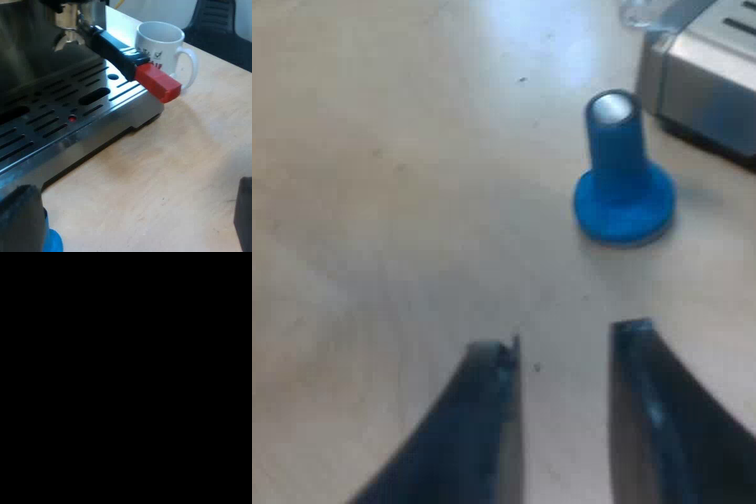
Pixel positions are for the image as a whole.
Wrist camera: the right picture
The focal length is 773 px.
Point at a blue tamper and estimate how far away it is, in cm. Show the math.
Location: (623, 180)
Endpoints: (624, 90), (624, 245)
Span in the image = 245 - 90 = 155 px
Actual span ≈ 7.5 cm
Distance = focal length * actual span / span in the image = 773 * 7.5 / 155 = 37.4 cm
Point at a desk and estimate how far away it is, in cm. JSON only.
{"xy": [323, 149], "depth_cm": 45.7}
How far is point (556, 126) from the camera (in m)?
0.44
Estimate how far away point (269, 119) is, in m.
0.48
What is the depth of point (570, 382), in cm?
33.4
